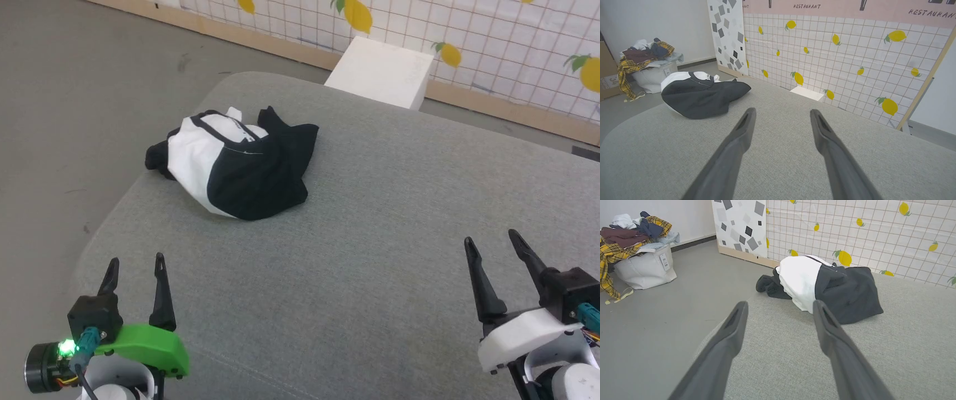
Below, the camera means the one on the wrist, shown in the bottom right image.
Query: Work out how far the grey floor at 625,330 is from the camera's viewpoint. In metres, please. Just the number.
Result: 0.795
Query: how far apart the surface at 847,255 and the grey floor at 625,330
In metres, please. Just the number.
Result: 1.275
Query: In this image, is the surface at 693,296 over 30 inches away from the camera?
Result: Yes.
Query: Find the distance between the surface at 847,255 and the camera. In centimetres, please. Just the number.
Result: 98.6
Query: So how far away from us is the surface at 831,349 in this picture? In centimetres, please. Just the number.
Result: 8.0
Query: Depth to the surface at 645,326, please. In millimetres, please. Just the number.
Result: 820
